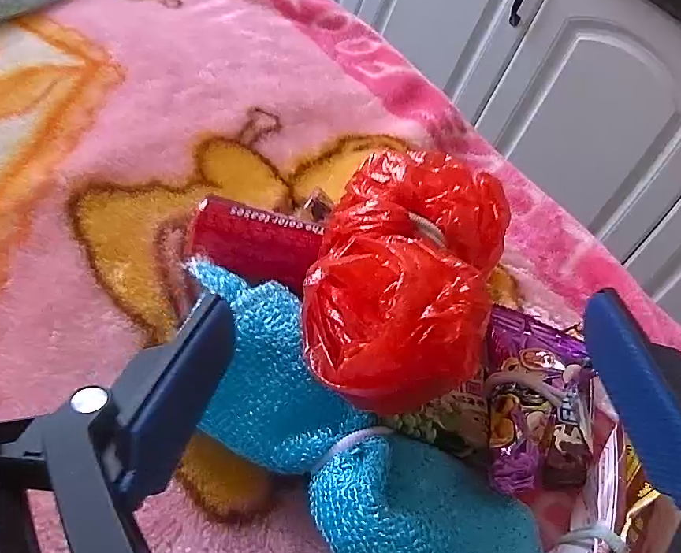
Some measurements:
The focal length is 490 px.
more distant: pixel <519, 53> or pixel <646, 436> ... pixel <519, 53>
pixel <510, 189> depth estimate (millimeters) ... 317
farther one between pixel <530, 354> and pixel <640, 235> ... pixel <640, 235>
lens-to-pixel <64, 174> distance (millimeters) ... 208
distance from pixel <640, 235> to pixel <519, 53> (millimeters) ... 392
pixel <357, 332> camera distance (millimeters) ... 116
